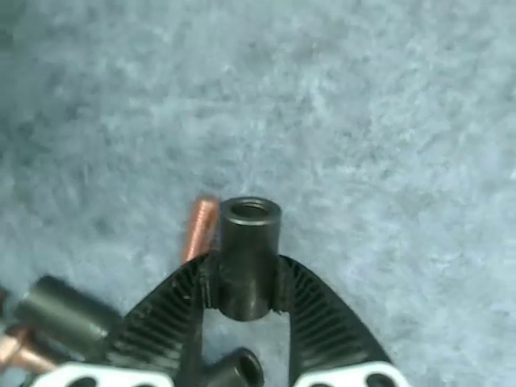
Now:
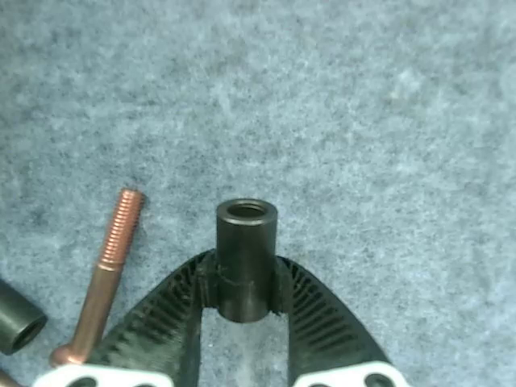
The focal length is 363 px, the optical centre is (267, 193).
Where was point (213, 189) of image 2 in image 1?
[299, 194]
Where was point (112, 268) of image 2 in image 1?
hidden
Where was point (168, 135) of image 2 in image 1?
[248, 137]
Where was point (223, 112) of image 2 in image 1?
[314, 110]
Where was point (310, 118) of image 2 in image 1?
[419, 117]
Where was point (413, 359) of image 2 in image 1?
[491, 346]
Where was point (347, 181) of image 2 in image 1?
[451, 187]
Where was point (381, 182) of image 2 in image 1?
[489, 188]
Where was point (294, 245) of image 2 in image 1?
[384, 252]
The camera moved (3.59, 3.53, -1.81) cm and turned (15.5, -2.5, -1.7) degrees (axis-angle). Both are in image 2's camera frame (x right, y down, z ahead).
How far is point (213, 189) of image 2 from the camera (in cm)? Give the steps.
Match in image 1: (299, 194)
Lens distortion: small
Without the rotation = (299, 194) rotated by (-15.5, 2.5, 1.7) degrees = (315, 296)
Parallax in y = 296 - 189 = 107 px
Pixels from centre = 296 - 193 = 103 px
Depth = (focal length * move down - pixels from centre * move ahead) / parallax = (363 * 3.53 - 103 * (-1.81)) / 107 = (1281.39 - (-186.43)) / 107 = 1467.82 / 107 = 13.7 cm
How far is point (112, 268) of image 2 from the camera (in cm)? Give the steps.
Match in image 1: hidden, so can't triangulate
Depth ≈ 13.3 cm
